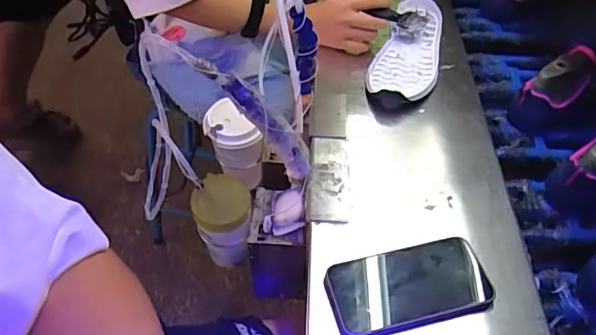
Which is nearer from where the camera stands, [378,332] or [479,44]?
[378,332]

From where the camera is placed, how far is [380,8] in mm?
752

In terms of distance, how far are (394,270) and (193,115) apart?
0.547m

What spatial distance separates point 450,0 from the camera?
1.008 metres

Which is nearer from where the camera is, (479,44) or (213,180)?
(213,180)

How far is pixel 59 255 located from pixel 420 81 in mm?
567

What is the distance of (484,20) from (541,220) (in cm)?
47.1

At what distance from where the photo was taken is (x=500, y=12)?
0.908 m

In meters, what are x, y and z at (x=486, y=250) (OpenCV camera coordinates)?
(0.211, 0.092, 0.532)

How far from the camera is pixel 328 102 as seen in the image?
68.4 centimetres

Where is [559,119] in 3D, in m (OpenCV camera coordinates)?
(0.394, -0.073, 0.717)

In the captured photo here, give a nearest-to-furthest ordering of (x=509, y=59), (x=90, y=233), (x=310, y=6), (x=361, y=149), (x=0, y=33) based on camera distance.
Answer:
1. (x=90, y=233)
2. (x=361, y=149)
3. (x=310, y=6)
4. (x=509, y=59)
5. (x=0, y=33)

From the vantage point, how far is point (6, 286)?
256mm

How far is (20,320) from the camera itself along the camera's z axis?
268 mm

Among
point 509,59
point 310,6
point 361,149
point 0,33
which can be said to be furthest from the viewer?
point 0,33

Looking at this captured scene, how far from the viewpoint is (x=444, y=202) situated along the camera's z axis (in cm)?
57.5

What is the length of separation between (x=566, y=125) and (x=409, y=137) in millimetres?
264

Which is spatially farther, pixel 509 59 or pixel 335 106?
pixel 509 59

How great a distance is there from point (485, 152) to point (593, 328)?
235 mm

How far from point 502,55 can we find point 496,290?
1.642 ft

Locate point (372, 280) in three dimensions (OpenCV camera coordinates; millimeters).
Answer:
(80, 121, 512)

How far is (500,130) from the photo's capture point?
2.375 ft

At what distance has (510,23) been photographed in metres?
0.894
